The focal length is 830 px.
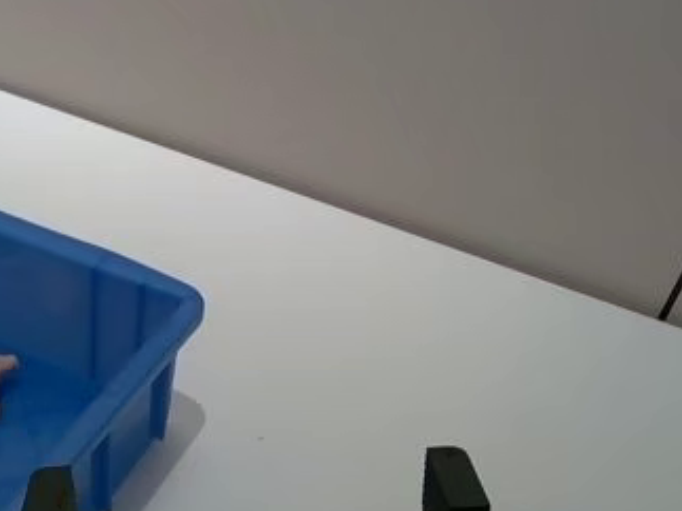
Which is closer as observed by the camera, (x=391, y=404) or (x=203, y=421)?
(x=203, y=421)

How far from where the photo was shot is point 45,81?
60.9 centimetres

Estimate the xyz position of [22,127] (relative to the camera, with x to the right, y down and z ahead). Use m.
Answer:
(-0.230, -0.093, 0.578)

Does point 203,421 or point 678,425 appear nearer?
point 203,421

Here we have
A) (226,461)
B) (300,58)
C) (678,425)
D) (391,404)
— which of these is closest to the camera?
(226,461)

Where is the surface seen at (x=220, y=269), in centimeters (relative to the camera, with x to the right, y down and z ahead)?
(-7.1, 0.8, 48.4)

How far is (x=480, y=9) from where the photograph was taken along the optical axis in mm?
484

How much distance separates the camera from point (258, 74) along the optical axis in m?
0.549

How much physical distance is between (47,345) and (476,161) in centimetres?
28.3

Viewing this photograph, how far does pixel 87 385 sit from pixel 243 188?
0.220 meters

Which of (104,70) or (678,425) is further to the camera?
(104,70)

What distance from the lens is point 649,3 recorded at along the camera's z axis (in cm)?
45.6

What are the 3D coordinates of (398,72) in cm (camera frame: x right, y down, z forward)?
(3.3, -11.1, 51.7)

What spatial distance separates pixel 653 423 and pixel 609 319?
8.6 centimetres

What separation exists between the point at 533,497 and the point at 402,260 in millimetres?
184

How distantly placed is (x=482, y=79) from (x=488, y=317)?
13.9cm

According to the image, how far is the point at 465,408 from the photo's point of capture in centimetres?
42.8

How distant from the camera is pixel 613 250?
0.527 metres

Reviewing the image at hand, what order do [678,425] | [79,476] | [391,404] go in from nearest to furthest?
1. [79,476]
2. [391,404]
3. [678,425]

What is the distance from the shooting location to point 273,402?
403mm

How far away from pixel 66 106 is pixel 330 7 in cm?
22.8

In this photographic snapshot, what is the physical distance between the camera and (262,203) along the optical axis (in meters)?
0.555

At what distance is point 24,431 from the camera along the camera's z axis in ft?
1.152
